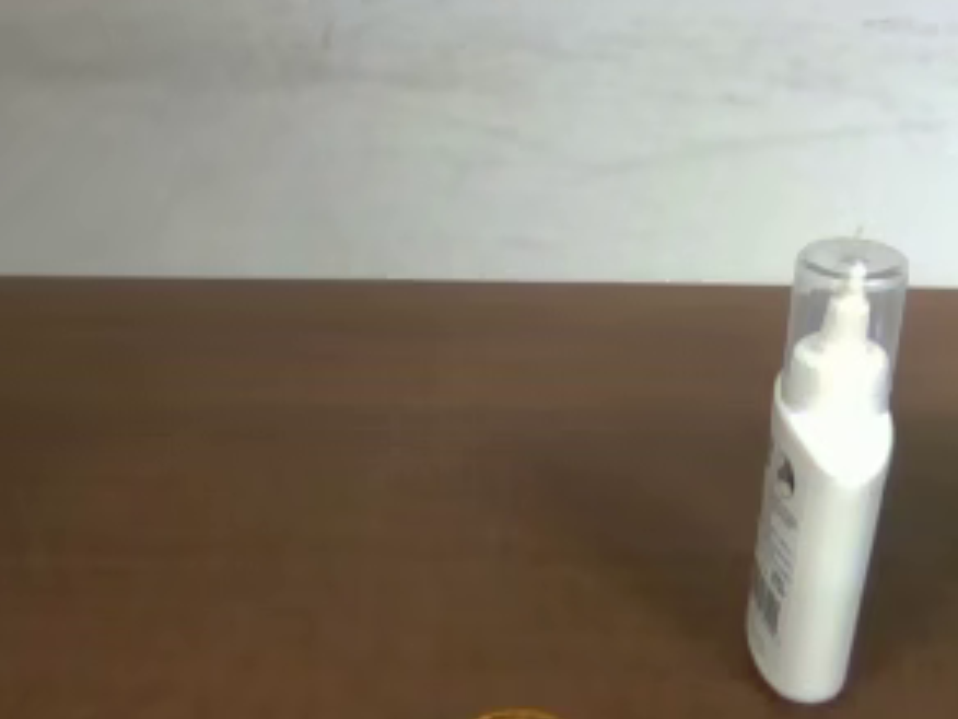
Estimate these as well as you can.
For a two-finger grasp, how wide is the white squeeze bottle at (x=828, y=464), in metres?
Approximately 0.032 metres
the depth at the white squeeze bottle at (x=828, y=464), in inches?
Approximately 11.7 inches
